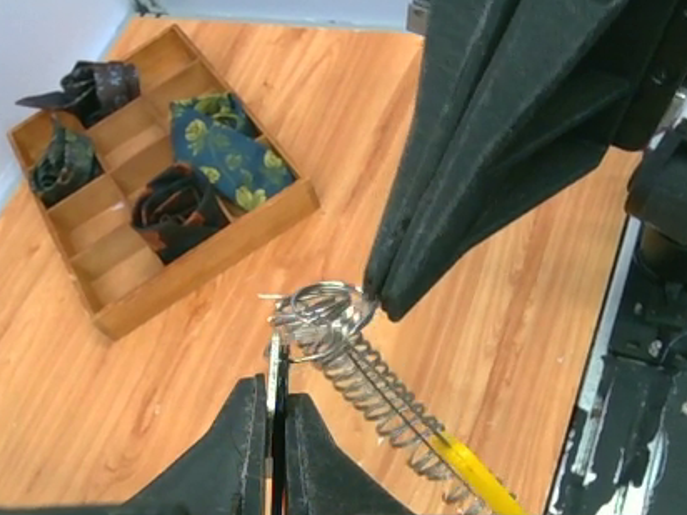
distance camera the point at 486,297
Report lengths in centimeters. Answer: 60.5 cm
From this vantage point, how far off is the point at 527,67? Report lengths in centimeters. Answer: 13.9 cm
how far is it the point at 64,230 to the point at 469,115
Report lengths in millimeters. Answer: 687 mm
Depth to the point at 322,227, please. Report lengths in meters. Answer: 0.685 m
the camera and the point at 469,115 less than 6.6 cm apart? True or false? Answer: false
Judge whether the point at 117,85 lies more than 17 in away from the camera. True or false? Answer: true
